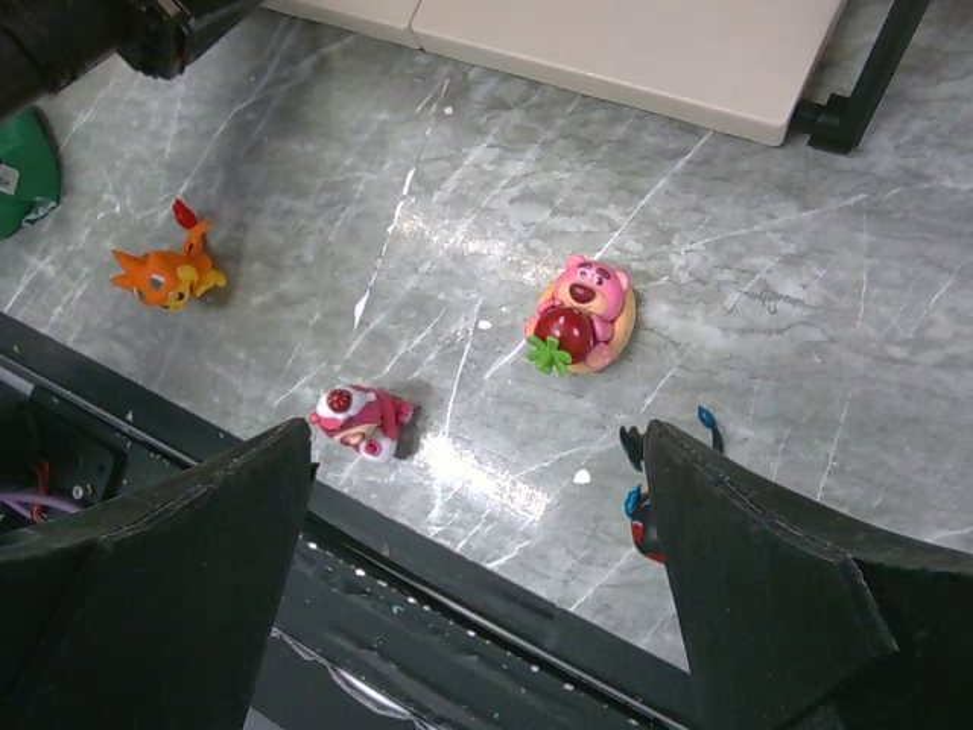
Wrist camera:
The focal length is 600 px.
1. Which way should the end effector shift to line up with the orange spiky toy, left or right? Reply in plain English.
My answer: left.
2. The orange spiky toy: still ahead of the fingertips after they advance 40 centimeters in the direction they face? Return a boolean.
false
